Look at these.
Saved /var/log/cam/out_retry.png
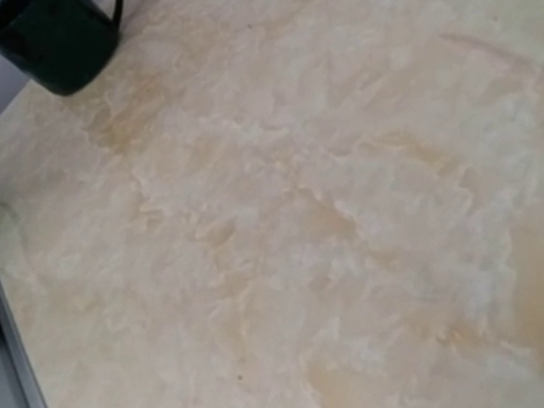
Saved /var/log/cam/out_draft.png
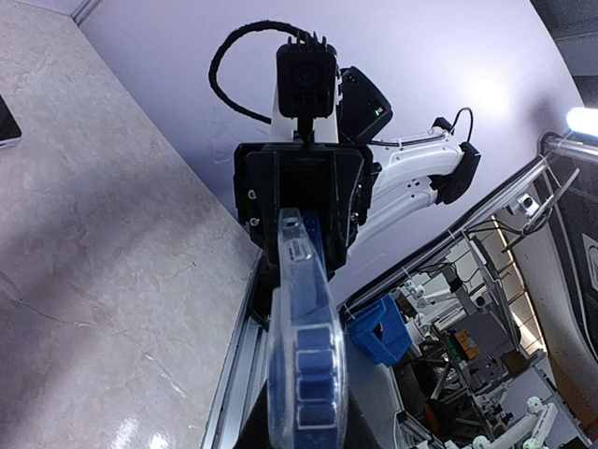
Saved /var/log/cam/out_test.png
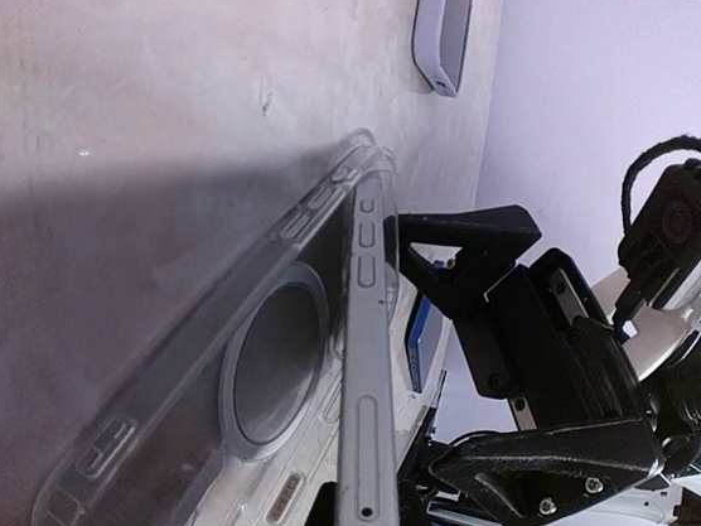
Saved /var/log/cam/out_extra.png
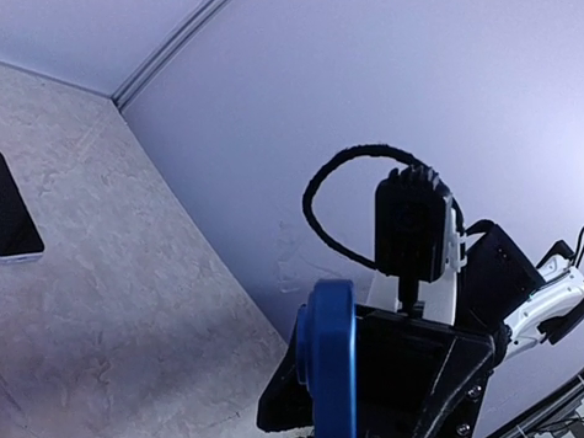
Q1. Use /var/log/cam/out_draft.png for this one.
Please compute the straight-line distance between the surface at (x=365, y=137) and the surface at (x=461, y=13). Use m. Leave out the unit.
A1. 0.590

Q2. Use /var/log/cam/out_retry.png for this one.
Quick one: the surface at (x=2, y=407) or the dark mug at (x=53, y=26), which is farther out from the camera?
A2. dark mug at (x=53, y=26)

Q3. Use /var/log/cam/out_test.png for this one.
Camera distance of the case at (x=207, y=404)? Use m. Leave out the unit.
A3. 0.093

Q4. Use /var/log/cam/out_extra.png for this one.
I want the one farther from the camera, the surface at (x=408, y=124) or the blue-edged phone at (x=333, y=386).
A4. surface at (x=408, y=124)

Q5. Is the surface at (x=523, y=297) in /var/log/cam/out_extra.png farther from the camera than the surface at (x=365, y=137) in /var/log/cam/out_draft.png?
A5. Nope

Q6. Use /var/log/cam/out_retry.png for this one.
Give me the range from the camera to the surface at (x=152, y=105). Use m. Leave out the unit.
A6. 0.483

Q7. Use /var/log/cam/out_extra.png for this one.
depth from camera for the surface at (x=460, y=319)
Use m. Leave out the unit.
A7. 0.271

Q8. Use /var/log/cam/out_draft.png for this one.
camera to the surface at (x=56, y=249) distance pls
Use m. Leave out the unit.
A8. 0.247

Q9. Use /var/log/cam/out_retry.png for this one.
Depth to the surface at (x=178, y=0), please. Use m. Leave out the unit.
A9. 0.556

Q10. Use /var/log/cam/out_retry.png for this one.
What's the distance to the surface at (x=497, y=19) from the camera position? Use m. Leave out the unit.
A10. 0.333

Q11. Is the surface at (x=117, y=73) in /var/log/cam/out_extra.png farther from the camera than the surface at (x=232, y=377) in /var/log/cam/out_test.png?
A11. Yep

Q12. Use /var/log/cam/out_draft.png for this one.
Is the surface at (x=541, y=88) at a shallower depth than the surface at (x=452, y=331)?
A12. Yep

